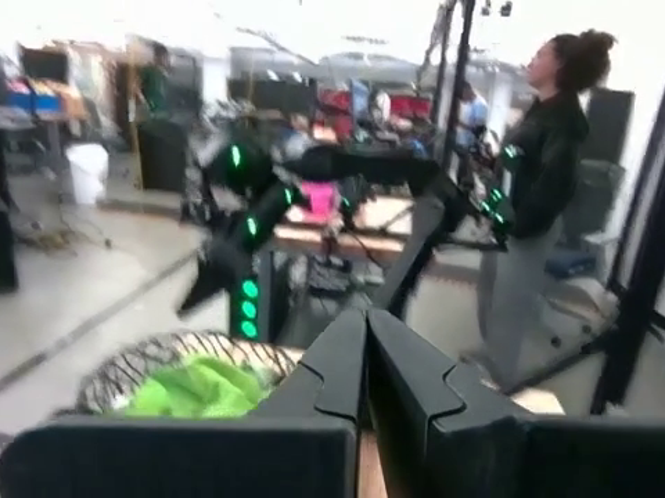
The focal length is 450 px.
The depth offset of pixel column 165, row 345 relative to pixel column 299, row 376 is 2.2 ft.
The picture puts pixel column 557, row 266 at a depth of 9.7 ft.
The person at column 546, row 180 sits 5.8 ft from the camera.
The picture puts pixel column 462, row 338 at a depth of 9.4 ft.
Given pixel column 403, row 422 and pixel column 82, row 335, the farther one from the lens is pixel column 82, row 335.
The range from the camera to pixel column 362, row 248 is 5.9 ft.
